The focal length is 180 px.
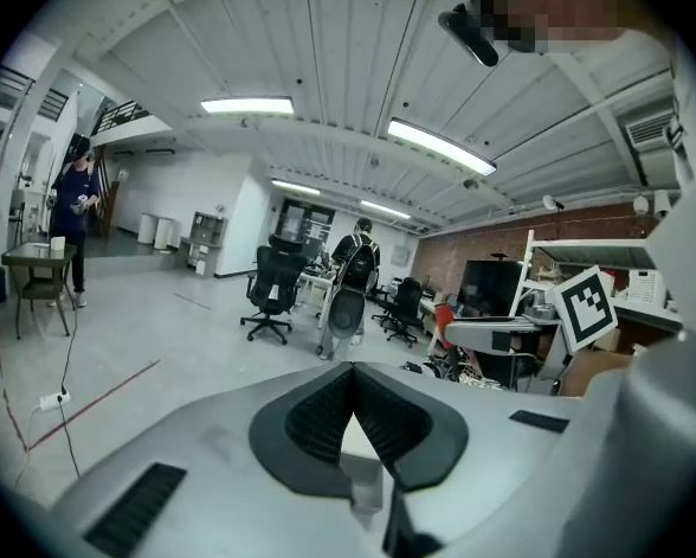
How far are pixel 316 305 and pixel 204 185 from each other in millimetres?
3410

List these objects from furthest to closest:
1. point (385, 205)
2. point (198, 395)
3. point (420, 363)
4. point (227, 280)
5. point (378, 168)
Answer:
point (385, 205), point (227, 280), point (378, 168), point (420, 363), point (198, 395)

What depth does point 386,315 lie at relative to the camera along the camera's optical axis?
3.734 metres

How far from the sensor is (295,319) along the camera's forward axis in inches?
101.95

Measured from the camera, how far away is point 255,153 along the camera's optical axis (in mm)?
2871

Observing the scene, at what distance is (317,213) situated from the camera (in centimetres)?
450.8

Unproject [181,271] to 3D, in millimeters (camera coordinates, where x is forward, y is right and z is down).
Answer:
(2691, -3167, -125)

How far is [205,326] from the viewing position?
1.598 m

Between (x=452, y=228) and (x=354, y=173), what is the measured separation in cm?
242.6

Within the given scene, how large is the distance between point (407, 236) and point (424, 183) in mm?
1906

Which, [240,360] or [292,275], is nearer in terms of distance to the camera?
[240,360]

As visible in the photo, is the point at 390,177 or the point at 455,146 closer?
the point at 455,146

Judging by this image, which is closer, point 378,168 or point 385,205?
point 378,168

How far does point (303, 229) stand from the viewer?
4518mm

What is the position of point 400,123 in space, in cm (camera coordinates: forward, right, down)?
(123.0, 45.8, -134.9)

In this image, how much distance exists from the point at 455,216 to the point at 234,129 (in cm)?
455.1

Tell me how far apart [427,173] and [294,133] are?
2.062 m

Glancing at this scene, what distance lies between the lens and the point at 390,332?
10.515ft

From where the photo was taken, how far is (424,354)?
2.560 m

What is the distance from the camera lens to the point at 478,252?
279.2cm

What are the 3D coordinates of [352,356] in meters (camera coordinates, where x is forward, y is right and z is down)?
(2.052, 0.050, 0.924)

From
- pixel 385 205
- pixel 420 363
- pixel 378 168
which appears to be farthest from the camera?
pixel 385 205

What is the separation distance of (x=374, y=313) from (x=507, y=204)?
334.6cm
